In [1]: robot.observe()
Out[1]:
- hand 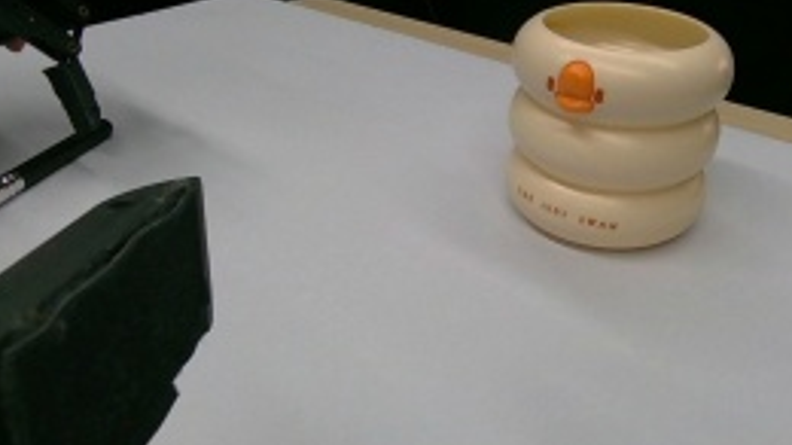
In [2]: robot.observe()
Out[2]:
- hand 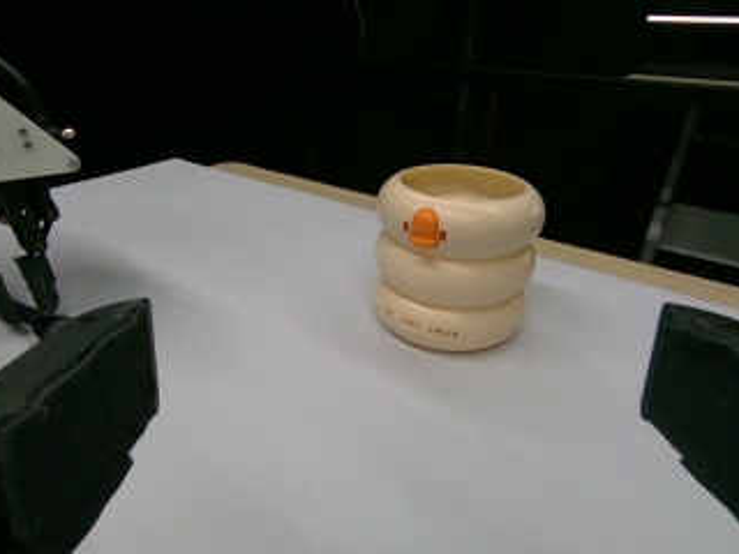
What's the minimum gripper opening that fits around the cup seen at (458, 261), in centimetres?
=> 9.5
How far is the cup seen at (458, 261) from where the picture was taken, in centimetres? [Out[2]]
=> 28.5
